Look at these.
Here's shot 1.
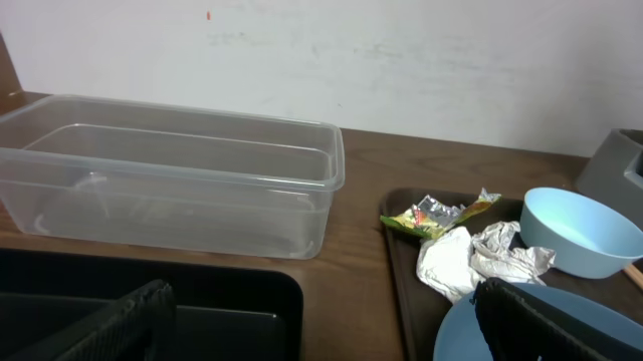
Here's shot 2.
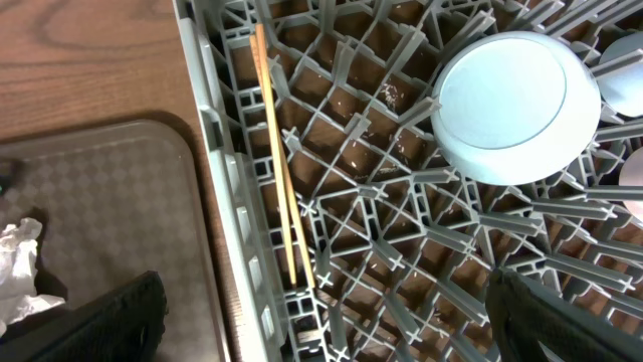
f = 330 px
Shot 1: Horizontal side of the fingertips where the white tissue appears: right
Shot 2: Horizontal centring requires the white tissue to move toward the right.
